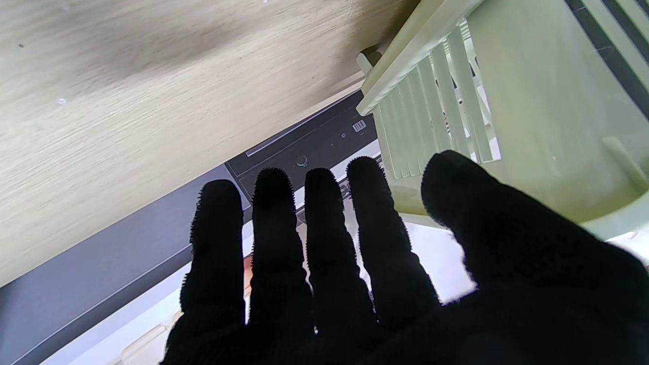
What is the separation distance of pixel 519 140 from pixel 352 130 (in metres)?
0.392

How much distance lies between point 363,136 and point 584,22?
41.2cm

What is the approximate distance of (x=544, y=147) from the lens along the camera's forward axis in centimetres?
15.6

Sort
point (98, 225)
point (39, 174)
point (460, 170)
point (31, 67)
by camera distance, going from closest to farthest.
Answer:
1. point (460, 170)
2. point (31, 67)
3. point (39, 174)
4. point (98, 225)

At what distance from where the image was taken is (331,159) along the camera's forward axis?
529 millimetres

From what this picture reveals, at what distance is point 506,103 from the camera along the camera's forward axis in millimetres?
169

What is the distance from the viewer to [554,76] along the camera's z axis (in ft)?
0.481

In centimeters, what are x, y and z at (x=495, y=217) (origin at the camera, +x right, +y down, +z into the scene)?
(4.2, 0.9, 6.9)

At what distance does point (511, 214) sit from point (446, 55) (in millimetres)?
185

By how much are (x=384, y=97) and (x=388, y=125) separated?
0.035m

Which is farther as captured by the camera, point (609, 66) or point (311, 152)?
point (311, 152)

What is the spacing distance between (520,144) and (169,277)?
2.053ft

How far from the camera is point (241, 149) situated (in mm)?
460

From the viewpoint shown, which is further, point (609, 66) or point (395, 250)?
point (609, 66)

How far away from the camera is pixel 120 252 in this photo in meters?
0.536

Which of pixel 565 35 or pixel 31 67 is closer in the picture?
pixel 31 67

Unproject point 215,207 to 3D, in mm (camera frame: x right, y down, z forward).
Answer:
(-40, 10, 100)

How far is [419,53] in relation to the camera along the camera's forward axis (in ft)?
0.728

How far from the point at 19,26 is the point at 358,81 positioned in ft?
1.439

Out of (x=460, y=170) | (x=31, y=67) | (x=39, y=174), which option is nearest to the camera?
(x=460, y=170)

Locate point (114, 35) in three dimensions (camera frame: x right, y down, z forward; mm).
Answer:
(-98, -67, 126)

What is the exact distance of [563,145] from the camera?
14.8 cm

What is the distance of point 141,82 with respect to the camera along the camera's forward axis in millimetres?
167
